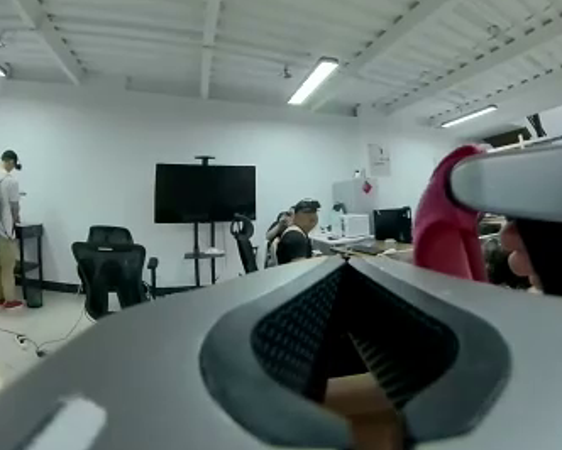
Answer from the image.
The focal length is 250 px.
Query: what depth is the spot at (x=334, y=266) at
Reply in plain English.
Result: The spot at (x=334, y=266) lies at roughly 4.2 inches from the camera.
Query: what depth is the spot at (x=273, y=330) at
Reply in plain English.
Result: The spot at (x=273, y=330) lies at roughly 3.3 inches from the camera.
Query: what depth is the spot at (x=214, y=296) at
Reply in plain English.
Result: The spot at (x=214, y=296) lies at roughly 3.5 inches from the camera.
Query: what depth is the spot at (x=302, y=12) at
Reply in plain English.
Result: The spot at (x=302, y=12) lies at roughly 73.2 inches from the camera.
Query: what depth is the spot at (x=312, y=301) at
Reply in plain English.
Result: The spot at (x=312, y=301) lies at roughly 3.9 inches from the camera.
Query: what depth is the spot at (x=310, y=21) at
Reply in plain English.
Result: The spot at (x=310, y=21) lies at roughly 77.3 inches from the camera.
